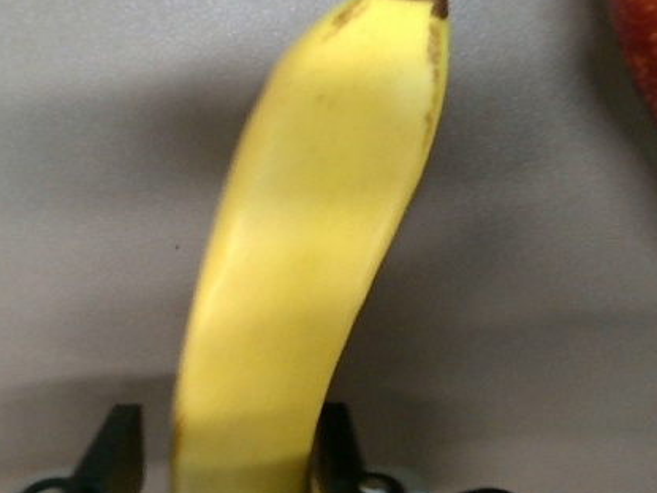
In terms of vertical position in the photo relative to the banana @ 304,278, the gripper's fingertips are further down.
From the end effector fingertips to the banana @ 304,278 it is 2.6 in.
